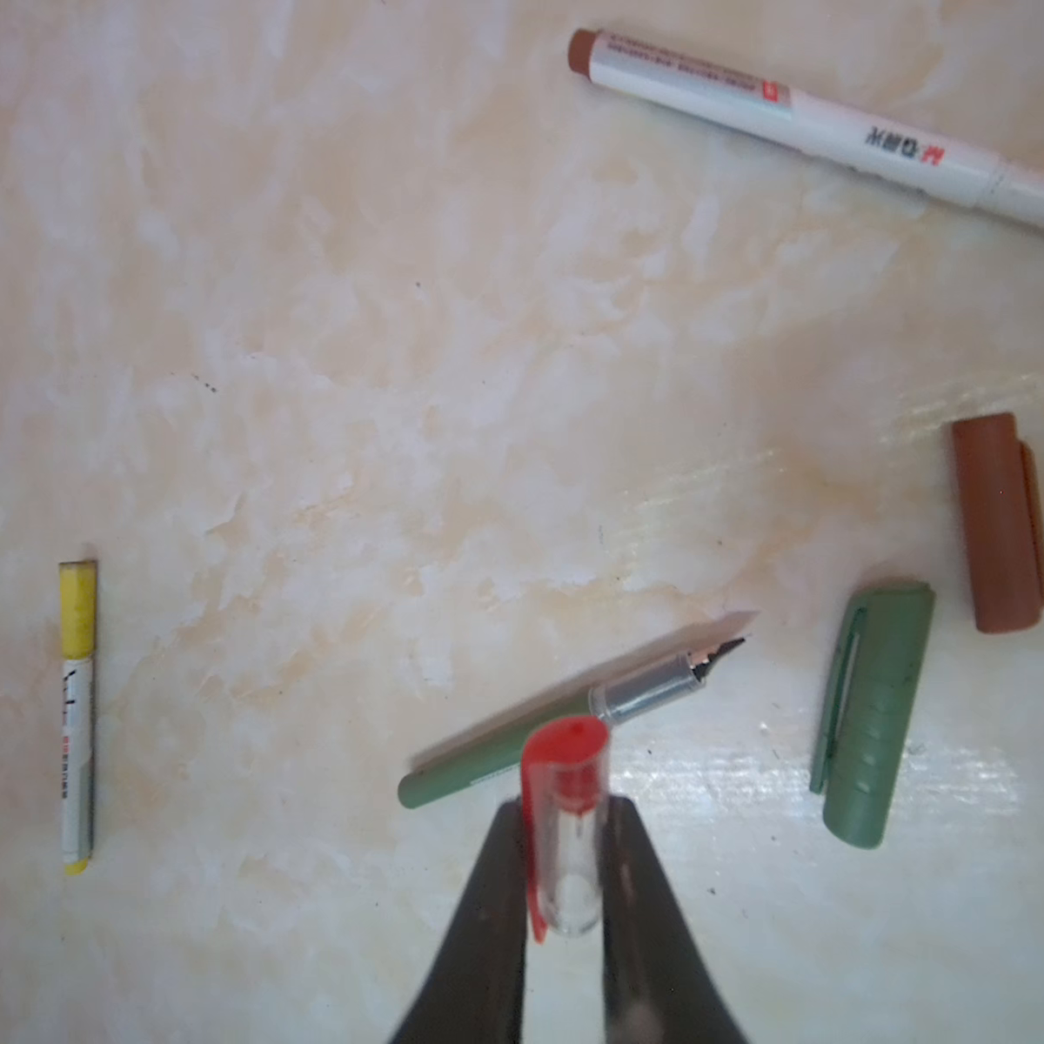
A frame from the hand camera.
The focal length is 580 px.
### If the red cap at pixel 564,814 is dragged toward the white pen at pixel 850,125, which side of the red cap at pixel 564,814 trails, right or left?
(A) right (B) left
B

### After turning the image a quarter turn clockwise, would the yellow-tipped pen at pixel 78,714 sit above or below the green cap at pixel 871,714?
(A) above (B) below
A

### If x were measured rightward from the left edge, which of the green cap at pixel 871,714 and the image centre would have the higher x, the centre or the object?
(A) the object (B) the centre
A

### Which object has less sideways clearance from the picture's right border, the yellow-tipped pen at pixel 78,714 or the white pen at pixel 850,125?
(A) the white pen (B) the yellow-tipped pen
A

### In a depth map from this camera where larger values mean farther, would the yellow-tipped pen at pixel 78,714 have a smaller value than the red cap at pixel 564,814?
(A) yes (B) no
B

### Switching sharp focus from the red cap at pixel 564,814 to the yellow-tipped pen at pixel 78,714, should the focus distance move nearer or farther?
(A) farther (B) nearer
A

